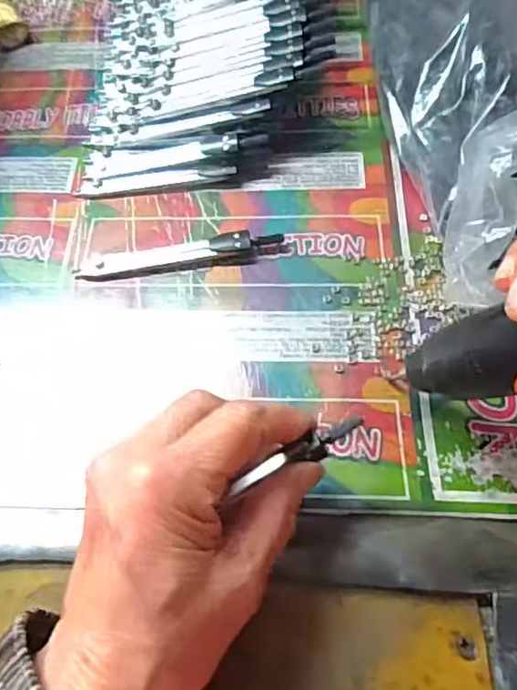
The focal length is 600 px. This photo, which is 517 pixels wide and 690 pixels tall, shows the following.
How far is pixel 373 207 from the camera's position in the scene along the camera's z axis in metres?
0.350

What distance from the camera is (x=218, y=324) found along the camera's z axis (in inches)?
12.51

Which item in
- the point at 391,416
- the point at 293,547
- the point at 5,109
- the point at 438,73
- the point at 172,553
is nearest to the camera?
the point at 172,553

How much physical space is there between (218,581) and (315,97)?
0.315 meters

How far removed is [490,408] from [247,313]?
0.418 ft

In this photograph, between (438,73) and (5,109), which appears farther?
(5,109)

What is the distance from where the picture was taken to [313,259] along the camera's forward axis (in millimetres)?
333

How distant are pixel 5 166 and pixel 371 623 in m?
0.329

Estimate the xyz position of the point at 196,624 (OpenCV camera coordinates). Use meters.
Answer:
(-0.019, 0.085, 0.186)

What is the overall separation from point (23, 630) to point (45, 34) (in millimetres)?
409

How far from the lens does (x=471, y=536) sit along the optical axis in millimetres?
259

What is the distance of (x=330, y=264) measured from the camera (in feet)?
1.087

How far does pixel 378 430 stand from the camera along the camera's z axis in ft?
0.941

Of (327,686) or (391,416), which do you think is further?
(391,416)

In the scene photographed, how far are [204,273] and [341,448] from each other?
122 millimetres

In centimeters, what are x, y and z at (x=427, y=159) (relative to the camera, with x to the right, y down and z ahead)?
(9.1, -10.1, 32.7)

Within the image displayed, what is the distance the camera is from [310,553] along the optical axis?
0.256 metres

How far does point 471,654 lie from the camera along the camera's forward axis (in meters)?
0.243

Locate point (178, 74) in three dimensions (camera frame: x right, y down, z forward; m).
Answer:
(-0.050, -0.169, 0.368)

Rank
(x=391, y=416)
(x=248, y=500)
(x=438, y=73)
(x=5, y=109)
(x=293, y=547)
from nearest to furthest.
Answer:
(x=248, y=500) → (x=293, y=547) → (x=391, y=416) → (x=438, y=73) → (x=5, y=109)

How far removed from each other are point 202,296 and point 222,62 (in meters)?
0.152

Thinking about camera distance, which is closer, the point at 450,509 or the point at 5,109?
the point at 450,509

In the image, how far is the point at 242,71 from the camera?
35.6 cm
